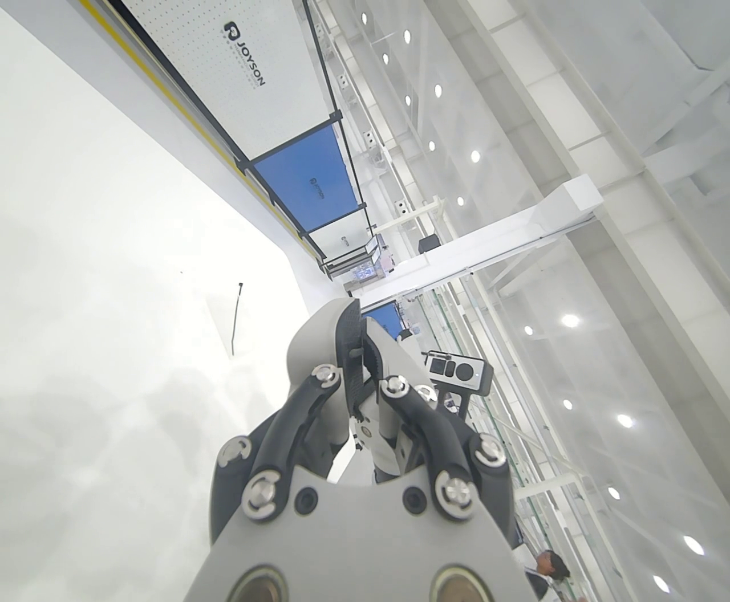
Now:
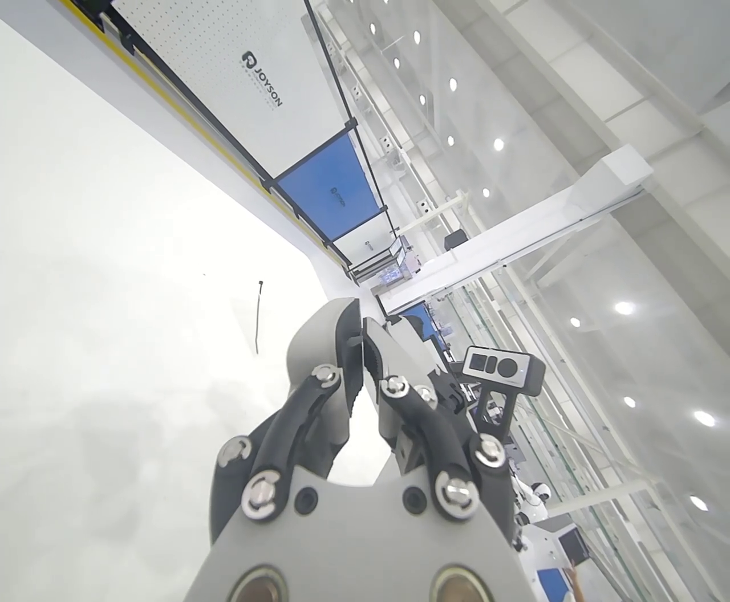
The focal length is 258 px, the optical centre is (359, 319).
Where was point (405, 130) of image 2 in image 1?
[388, 128]
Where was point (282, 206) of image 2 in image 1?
[257, 189]
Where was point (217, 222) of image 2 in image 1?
[196, 215]
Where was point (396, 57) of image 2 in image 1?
[385, 53]
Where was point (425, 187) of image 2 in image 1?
[404, 188]
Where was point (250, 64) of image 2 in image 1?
[232, 35]
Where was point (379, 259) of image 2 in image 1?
[354, 255]
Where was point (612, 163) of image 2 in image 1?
[571, 189]
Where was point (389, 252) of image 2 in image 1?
[364, 249]
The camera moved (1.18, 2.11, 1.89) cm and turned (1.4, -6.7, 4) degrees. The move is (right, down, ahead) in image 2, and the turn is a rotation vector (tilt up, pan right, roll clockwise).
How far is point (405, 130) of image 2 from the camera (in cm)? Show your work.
In image 1: (388, 128)
Lens distortion: small
Without the rotation = (388, 128) rotated by (-1.4, 6.7, -4) degrees = (405, 132)
Shift in y = 132 - 130 = 2 px, too small to triangulate
Depth ≈ 506.6 cm
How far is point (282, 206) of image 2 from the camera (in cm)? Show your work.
In image 1: (257, 189)
Lens distortion: small
Without the rotation = (257, 189) rotated by (-1.4, 6.7, -4) degrees = (283, 208)
Shift in y = 208 - 206 = 2 px, too small to triangulate
Depth ≈ 263.9 cm
